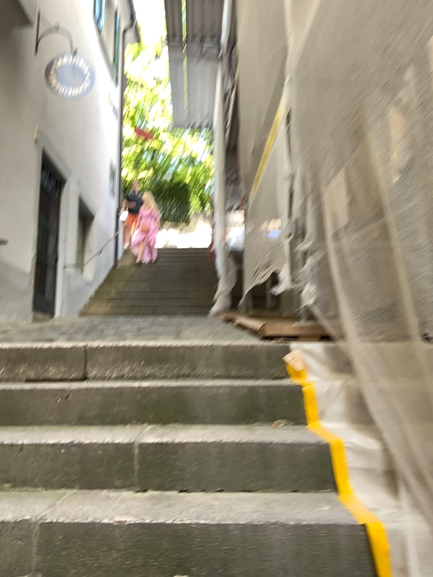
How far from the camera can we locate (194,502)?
143cm

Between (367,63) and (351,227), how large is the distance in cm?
56

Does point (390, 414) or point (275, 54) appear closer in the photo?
point (390, 414)

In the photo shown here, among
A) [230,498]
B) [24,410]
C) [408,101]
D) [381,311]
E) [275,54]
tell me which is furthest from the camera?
[275,54]

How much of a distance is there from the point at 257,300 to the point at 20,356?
2585 millimetres

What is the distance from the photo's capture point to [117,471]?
166 centimetres

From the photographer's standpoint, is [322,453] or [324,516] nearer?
[324,516]

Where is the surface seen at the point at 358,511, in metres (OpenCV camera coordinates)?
(0.41, 0.66, 1.40)

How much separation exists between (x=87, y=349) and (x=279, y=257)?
1.52 metres

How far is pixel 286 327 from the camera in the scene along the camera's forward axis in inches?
99.2

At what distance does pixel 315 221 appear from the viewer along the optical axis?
2264 millimetres

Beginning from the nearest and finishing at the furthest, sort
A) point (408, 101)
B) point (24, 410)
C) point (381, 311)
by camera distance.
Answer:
1. point (408, 101)
2. point (381, 311)
3. point (24, 410)

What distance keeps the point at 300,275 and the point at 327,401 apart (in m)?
0.83

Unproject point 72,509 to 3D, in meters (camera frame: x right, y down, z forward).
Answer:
(-0.43, 0.65, 1.41)

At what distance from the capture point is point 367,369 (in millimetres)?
1651

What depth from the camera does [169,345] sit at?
2246 millimetres

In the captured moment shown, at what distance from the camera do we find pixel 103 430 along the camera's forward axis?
176 cm

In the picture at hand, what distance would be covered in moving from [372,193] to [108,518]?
4.30ft

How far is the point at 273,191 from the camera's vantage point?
3.66 meters

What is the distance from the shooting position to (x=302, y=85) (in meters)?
2.47

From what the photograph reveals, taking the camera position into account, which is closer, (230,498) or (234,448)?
(230,498)

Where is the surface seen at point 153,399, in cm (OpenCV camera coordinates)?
(-27, 47, 202)

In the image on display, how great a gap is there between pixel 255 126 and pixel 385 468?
3.46m
